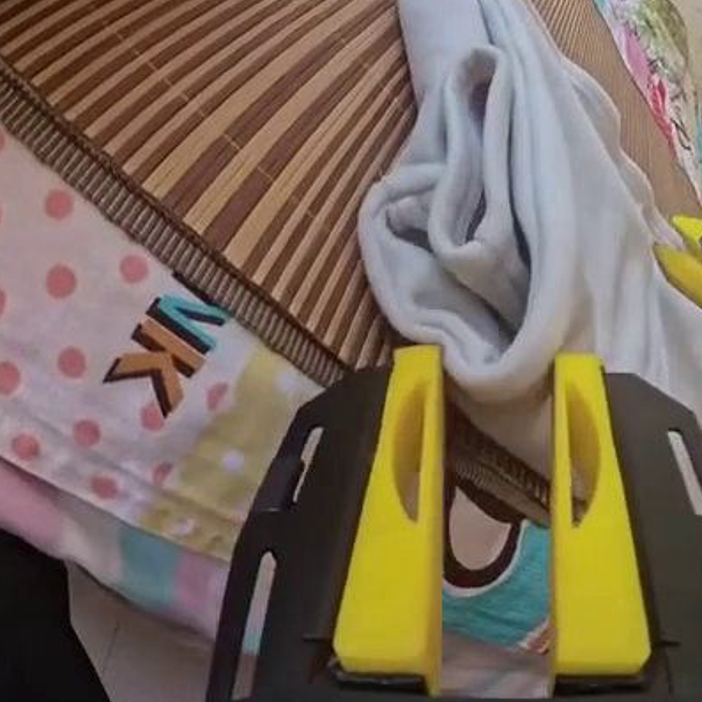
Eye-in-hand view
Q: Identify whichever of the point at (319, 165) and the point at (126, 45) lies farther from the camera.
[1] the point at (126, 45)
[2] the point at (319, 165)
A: [2] the point at (319, 165)
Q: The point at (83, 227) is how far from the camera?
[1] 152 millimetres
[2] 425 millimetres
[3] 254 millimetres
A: [1] 152 millimetres
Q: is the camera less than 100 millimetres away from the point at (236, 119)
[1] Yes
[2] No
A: [2] No
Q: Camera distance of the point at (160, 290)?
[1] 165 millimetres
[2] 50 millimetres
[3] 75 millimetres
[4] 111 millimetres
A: [1] 165 millimetres
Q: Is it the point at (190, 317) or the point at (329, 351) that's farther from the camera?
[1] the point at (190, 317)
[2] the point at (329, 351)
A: [2] the point at (329, 351)
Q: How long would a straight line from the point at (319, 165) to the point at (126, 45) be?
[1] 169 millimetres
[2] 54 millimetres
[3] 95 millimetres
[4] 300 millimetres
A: [3] 95 millimetres
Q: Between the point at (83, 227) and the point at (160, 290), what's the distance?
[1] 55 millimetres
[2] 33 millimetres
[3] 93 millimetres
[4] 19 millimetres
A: [2] 33 millimetres
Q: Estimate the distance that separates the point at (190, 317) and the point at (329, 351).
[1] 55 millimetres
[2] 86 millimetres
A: [1] 55 millimetres
